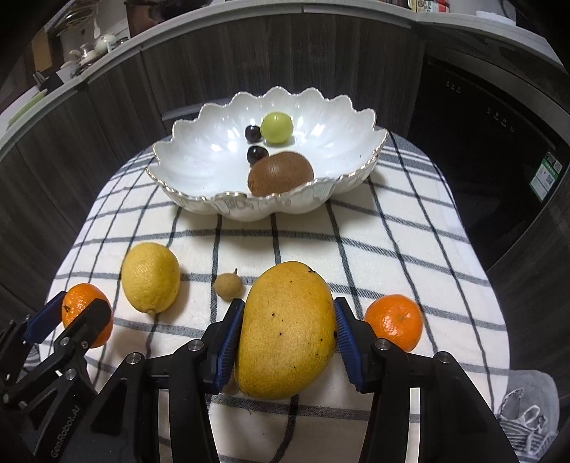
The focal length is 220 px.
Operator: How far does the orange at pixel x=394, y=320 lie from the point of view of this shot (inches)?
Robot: Estimated at 4.9 in.
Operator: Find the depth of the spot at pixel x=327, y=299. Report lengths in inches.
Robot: 4.2 in.
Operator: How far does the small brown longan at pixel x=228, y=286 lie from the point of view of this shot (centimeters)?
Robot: 16.8 cm or so.
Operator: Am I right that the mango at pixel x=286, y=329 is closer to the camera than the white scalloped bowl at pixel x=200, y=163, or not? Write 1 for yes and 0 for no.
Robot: 1
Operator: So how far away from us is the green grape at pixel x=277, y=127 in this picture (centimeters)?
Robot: Roughly 27.2 cm.
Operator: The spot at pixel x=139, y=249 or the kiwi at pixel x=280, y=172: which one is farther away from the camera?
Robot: Looks like the kiwi at pixel x=280, y=172.
